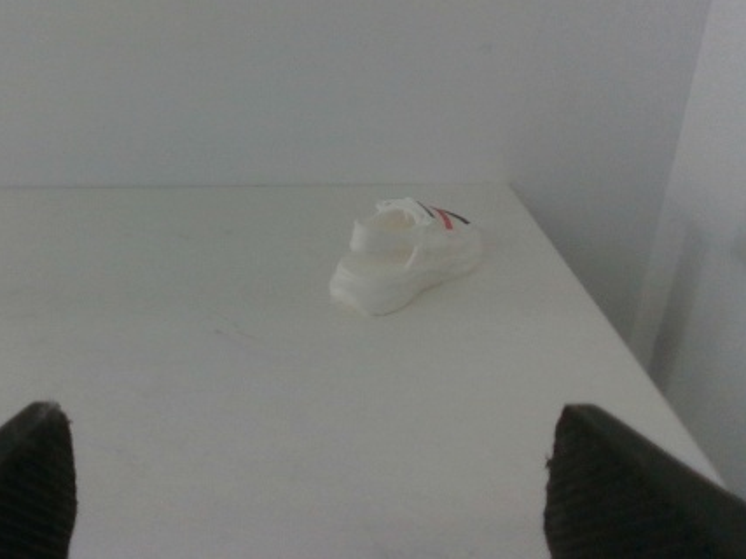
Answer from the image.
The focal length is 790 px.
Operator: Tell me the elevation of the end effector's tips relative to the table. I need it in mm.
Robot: 164
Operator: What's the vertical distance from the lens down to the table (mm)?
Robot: 245
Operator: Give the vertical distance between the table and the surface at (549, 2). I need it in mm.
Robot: 144
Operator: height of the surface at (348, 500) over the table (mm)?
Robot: 0
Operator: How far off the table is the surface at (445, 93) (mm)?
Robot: 75
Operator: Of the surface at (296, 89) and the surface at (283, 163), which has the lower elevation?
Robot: surface at (283, 163)
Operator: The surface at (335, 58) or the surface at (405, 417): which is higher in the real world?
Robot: surface at (335, 58)
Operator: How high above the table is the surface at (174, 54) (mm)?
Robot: 108
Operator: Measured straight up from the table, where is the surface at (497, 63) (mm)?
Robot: 98
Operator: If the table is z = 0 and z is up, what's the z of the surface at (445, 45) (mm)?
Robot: 113
